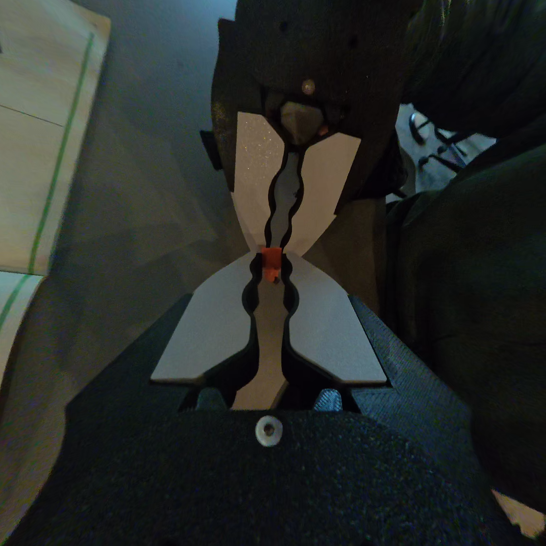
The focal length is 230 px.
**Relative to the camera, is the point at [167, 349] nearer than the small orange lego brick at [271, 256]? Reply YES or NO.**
YES

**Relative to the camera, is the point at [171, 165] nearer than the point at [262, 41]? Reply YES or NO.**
NO

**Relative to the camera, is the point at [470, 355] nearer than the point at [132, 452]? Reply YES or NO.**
NO

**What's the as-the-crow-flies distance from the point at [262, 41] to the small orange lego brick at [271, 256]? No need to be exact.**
Around 10 cm

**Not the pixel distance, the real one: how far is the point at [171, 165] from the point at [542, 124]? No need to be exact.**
Around 36 cm

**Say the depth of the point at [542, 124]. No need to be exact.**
Around 23 cm

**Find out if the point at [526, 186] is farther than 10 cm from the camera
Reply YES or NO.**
YES

